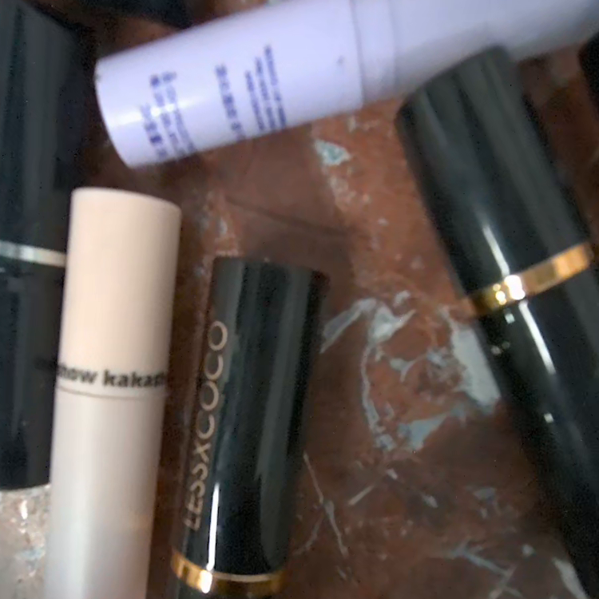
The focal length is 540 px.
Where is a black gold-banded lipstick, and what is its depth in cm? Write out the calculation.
Position in the image: (237, 505)
Edge pixels: (186, 505), (294, 520)
Apparent size = √((294 - 186)² + (520 - 505)²) = 109 px
Real size ≈ 1.8 cm
Depth = focal length · real size / apparent size = 540 · 1.8 / 109 = 8.9 cm
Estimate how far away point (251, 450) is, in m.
0.086
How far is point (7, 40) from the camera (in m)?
0.086
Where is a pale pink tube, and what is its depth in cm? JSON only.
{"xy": [109, 407], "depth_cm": 8.9}
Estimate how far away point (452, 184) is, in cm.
7.9
